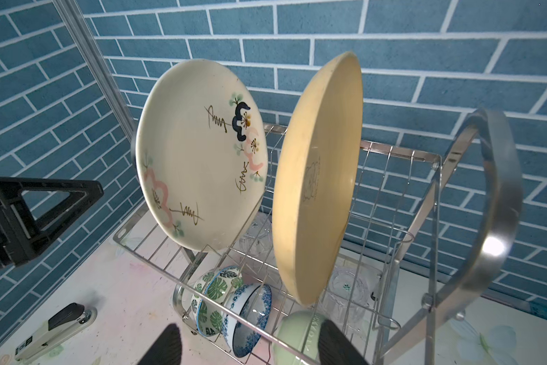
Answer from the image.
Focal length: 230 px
[INFO] offset from gripper axis to the dish rack at pixel 499,184 (inches; positive means right and down): 6.1, -1.3
[INFO] the dish rack at pixel 499,184 depth estimate (inches): 5.5
